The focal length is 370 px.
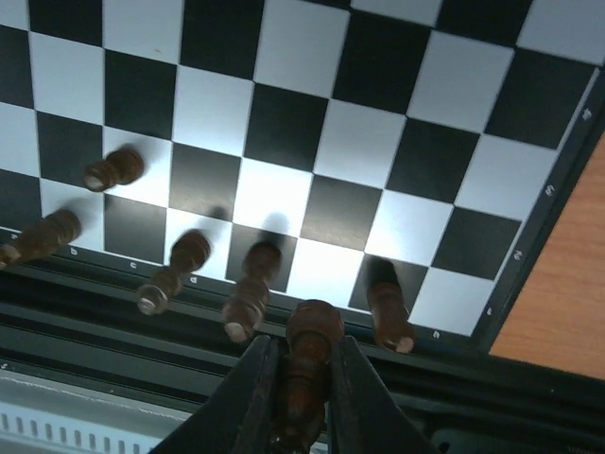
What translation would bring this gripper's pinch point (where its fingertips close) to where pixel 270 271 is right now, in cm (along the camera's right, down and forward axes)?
(-1.5, -1.4, 7.1)

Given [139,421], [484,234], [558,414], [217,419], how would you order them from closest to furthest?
[217,419], [484,234], [558,414], [139,421]

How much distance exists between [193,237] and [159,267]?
0.096ft

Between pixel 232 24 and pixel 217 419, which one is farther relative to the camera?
pixel 232 24

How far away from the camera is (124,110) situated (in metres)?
0.16

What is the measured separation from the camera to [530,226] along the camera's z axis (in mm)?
162

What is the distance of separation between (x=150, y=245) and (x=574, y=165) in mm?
193

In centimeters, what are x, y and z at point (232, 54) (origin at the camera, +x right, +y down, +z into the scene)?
(-2.8, -6.8, 14.6)

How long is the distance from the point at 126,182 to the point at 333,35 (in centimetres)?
10.5

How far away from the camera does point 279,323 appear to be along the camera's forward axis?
0.666ft

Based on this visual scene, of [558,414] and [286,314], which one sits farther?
[558,414]

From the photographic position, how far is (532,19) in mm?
133

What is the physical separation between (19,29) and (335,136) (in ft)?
0.45

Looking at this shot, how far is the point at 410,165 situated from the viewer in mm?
156

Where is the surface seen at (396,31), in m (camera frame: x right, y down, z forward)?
(0.035, -0.073, 0.138)

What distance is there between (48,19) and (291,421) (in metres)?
0.17

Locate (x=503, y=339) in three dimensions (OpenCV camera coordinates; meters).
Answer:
(0.112, 0.063, 0.205)

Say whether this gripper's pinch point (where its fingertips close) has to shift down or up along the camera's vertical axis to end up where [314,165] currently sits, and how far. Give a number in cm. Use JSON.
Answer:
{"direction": "up", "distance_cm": 6.0}

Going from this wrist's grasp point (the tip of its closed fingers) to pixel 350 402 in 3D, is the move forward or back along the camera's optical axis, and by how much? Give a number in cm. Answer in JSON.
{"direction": "back", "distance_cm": 3.5}

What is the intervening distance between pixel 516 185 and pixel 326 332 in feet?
0.36

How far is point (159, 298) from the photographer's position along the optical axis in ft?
0.46

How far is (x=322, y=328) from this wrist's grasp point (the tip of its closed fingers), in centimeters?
0.9

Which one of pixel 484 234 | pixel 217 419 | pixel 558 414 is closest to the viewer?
pixel 217 419

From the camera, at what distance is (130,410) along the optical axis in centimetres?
25.3

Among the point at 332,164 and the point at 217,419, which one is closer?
the point at 217,419

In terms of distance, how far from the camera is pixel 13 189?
178 millimetres

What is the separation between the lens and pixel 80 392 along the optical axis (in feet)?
0.82
